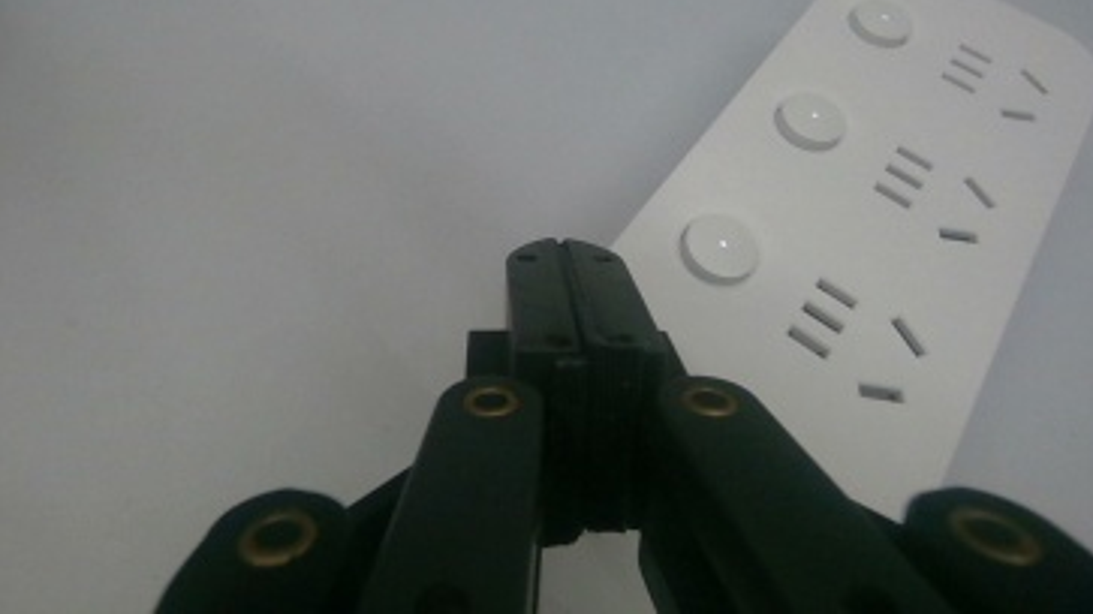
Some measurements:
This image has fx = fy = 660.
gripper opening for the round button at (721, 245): 1.6 cm
